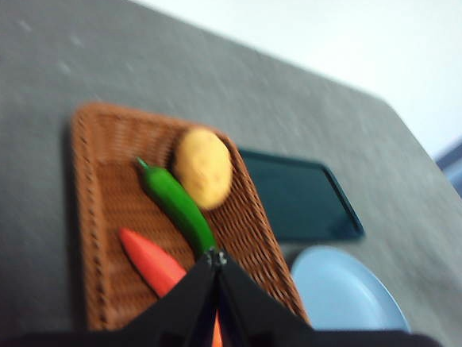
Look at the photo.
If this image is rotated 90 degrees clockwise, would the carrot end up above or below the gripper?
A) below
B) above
B
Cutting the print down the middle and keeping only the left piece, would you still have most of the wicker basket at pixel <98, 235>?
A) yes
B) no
A
